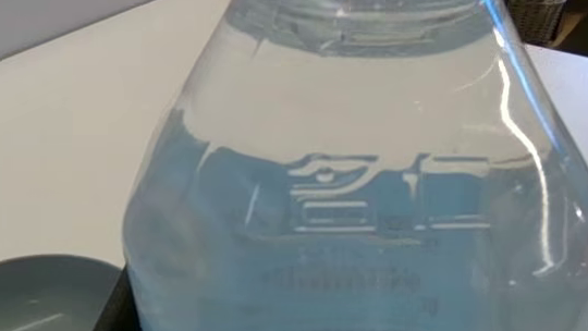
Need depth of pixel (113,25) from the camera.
Approximately 54.8 cm

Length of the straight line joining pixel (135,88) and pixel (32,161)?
Approximately 9.8 cm

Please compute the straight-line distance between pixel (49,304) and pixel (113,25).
Approximately 33.1 cm

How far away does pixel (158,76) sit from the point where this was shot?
Approximately 46.7 cm

